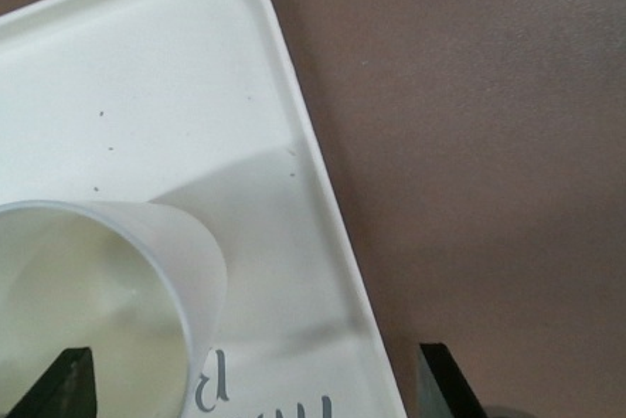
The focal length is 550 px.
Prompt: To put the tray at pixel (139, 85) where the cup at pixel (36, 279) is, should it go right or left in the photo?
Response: left

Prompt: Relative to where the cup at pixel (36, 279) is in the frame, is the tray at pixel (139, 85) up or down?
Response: up

